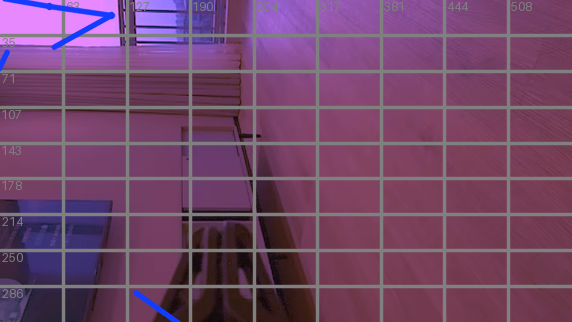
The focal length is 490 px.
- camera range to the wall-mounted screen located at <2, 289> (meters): 1.98
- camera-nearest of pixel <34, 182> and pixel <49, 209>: pixel <49, 209>
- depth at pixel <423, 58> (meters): 1.08
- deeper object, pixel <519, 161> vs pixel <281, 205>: pixel <281, 205>
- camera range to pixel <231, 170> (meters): 2.49
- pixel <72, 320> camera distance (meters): 1.87
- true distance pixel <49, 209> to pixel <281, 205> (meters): 1.24
